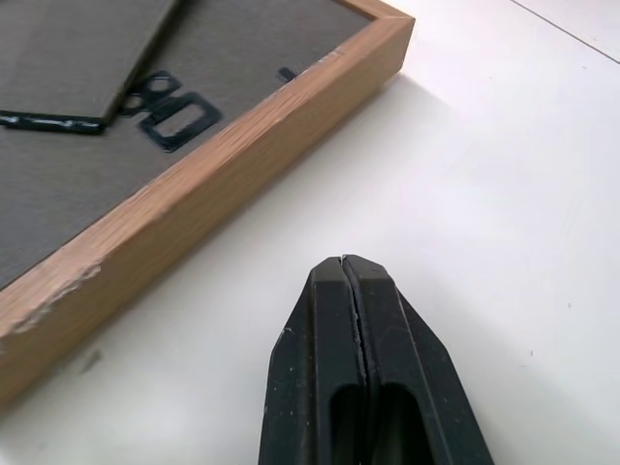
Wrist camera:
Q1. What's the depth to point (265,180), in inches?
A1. 4.8 in

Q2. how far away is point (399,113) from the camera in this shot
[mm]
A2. 145 mm

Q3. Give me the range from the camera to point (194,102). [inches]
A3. 4.5 in

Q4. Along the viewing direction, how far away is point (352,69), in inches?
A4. 4.8 in

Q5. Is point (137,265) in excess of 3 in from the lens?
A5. yes

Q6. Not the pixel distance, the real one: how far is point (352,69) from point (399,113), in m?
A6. 0.031 m

